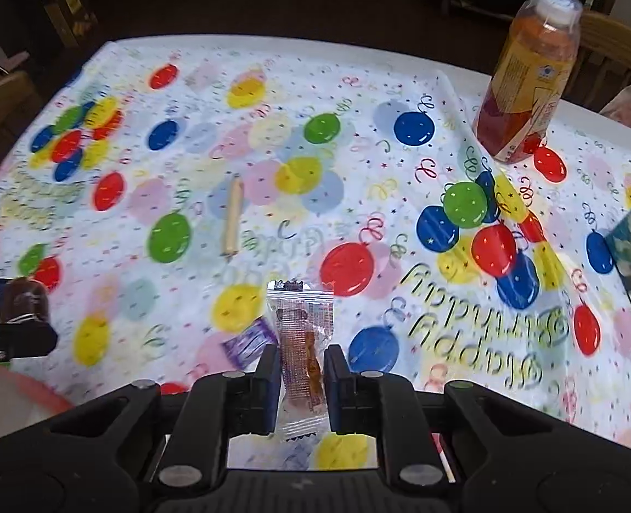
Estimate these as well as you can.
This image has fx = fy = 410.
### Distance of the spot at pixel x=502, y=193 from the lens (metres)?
Depth: 0.359 m.

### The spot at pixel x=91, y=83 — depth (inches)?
The camera is 19.2 in from the spot at pixel x=91, y=83.

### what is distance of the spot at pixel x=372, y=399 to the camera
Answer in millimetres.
The spot at pixel x=372, y=399 sits about 96 mm away.

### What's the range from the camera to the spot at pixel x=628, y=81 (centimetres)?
About 56.2 cm from the camera.

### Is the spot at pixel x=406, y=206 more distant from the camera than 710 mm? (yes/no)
No

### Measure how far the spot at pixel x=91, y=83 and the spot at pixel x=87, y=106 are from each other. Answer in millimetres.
roughly 53 mm

